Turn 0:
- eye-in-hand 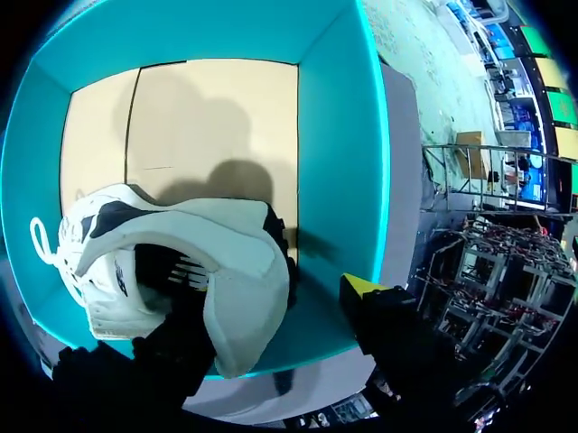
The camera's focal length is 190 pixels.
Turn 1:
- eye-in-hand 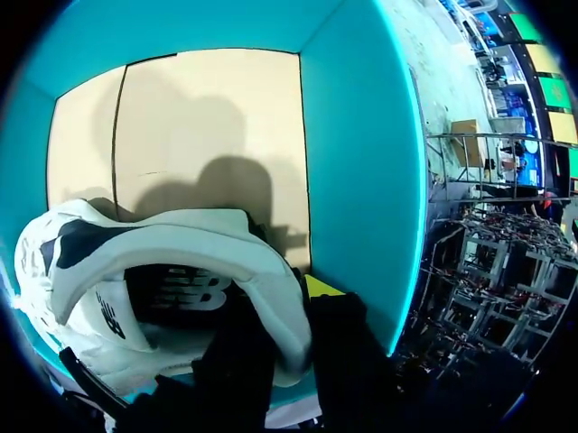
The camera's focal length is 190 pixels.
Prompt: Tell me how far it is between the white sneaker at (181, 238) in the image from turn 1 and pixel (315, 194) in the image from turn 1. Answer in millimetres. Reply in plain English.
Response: A straight line from the white sneaker at (181, 238) in the image from turn 1 to pixel (315, 194) in the image from turn 1 would be 142 mm long.

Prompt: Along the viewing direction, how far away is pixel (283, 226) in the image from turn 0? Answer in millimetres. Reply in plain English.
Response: The distance from the camera to pixel (283, 226) in the image from turn 0 is 227 mm.

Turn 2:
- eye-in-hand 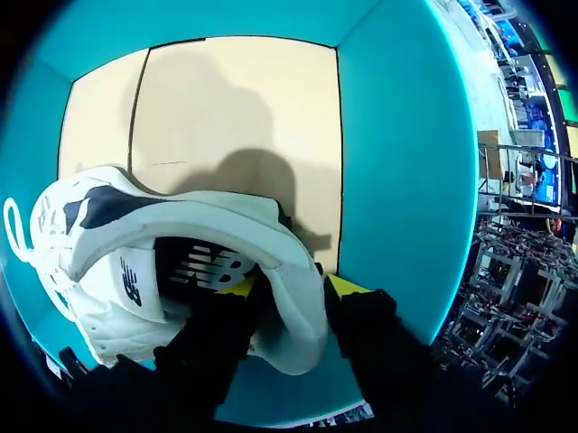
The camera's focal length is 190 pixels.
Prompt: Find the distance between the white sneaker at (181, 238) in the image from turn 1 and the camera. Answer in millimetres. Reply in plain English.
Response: Looking through the camera, the white sneaker at (181, 238) in the image from turn 1 is about 70 mm away.

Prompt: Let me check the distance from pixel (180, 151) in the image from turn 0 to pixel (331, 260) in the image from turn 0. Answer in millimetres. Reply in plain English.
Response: Measured in 3D, the distance from pixel (180, 151) in the image from turn 0 to pixel (331, 260) in the image from turn 0 is 191 mm.

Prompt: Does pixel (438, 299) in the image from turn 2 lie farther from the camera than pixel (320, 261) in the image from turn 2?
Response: no

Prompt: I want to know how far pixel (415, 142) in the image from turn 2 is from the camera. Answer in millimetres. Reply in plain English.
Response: The picture puts pixel (415, 142) in the image from turn 2 at a depth of 93 mm.

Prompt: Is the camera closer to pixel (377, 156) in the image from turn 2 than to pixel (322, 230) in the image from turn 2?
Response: yes

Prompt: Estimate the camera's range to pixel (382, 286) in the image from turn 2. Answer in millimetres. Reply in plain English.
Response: Measured from the camera, pixel (382, 286) in the image from turn 2 is 128 mm away.

